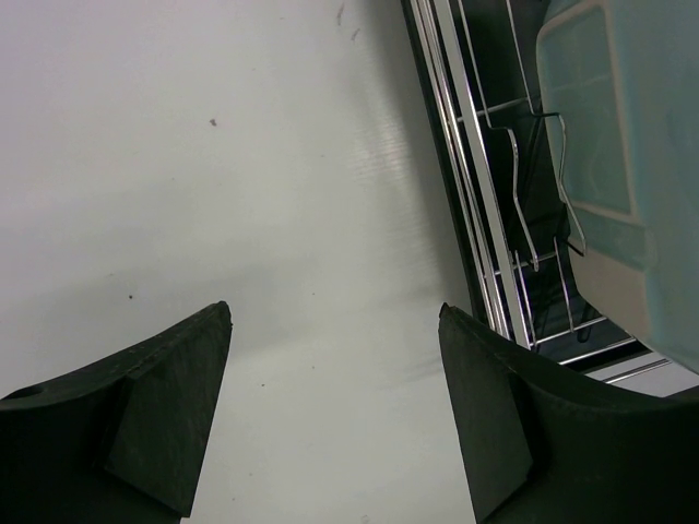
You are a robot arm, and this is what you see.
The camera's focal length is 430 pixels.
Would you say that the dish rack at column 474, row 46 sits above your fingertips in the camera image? yes
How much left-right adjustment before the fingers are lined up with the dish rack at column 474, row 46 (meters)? right 0.085
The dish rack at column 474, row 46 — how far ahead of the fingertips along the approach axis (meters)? 0.196
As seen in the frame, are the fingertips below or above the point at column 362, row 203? below
